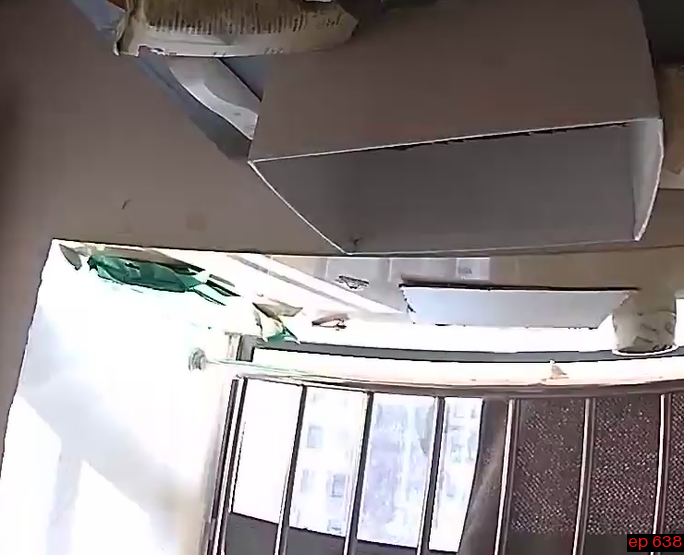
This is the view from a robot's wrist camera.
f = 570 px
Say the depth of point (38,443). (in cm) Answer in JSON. {"answer_cm": 75.4}
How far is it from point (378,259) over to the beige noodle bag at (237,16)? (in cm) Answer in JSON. {"answer_cm": 32.7}
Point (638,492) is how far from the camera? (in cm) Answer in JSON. {"answer_cm": 80.0}
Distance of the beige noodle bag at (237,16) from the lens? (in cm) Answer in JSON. {"answer_cm": 32.3}
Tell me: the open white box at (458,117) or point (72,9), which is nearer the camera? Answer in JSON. {"answer": "open white box at (458,117)"}
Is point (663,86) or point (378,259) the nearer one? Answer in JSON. {"answer": "point (663,86)"}
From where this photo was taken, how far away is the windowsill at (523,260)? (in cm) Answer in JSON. {"answer_cm": 54.4}
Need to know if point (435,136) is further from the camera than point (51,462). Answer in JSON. {"answer": false}
